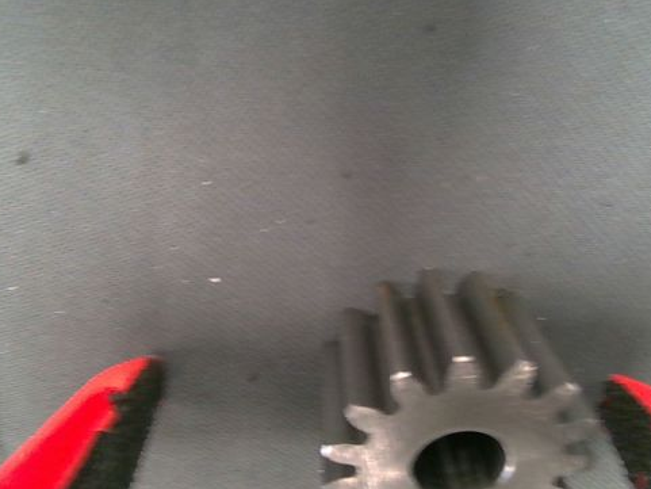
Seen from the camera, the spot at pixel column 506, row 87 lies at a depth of 78 millimetres.
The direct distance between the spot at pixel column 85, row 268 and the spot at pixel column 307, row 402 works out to 48 millimetres.
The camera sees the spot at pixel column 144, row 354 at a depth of 97 millimetres.
